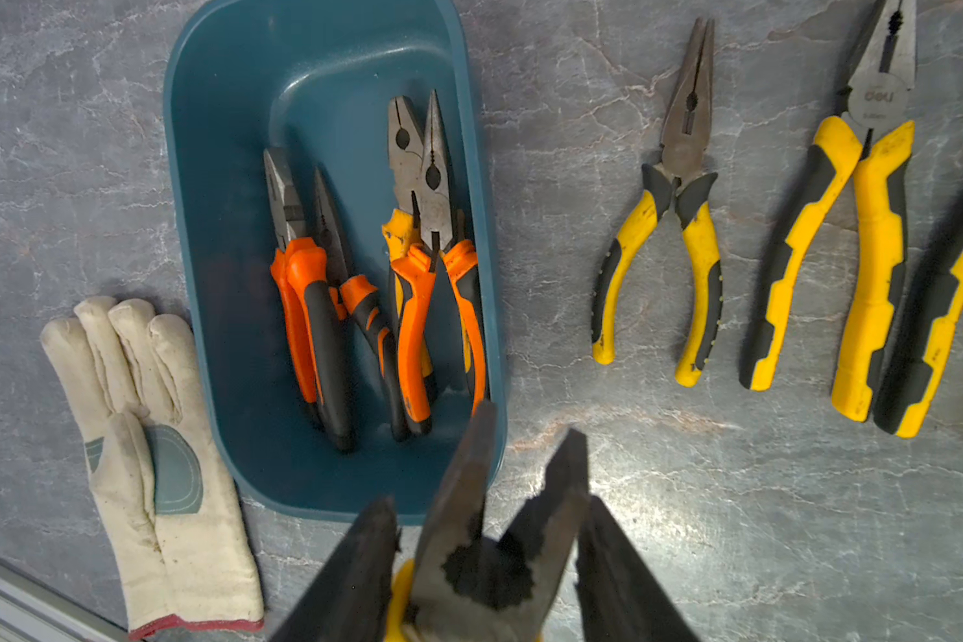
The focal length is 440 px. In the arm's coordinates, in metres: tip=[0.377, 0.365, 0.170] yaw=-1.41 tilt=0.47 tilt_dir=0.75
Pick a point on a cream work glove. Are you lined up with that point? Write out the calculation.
Cream work glove: at (121, 354)
Where the gripper would land: (483, 526)
Error right in the picture ≈ -0.319 m
Error up in the picture ≈ -0.022 m, after correcting for the viewing angle (in raw pixels, the point is above the landing spot)
Picture right, in the arm's axes = (cos(yaw), sin(yaw)) = (cos(-1.41), sin(-1.41)) = (0.160, -0.987)
Picture up, in the arm's axes = (-sin(yaw), cos(yaw)) = (0.987, 0.160)
Move = error right × picture right + error up × picture up = -0.319 × (0.160, -0.987) + (-0.022) × (0.987, 0.160) = (-0.073, 0.311) m
Target = tip + move = (0.377, 0.365) + (-0.073, 0.311) = (0.304, 0.676) m
Length of the move = √((-0.073)² + 0.311²) = 0.319 m
Lined up (within 0.02 m)? 0.319 ≥ 0.02, so no
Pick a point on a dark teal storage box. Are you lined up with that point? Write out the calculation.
Dark teal storage box: at (294, 56)
Where the gripper would land: (483, 526)
Error right in the picture ≈ -0.152 m
Error up in the picture ≈ 0.155 m
Picture right, in the arm's axes = (cos(yaw), sin(yaw)) = (cos(-1.41), sin(-1.41)) = (0.160, -0.987)
Picture up, in the arm's axes = (-sin(yaw), cos(yaw)) = (0.987, 0.160)
Move = error right × picture right + error up × picture up = -0.152 × (0.160, -0.987) + 0.155 × (0.987, 0.160) = (0.129, 0.175) m
Target = tip + move = (0.377, 0.365) + (0.129, 0.175) = (0.506, 0.540) m
Length of the move = √(0.129² + 0.175²) = 0.217 m
Lined up (within 0.02 m)? 0.217 ≥ 0.02, so no
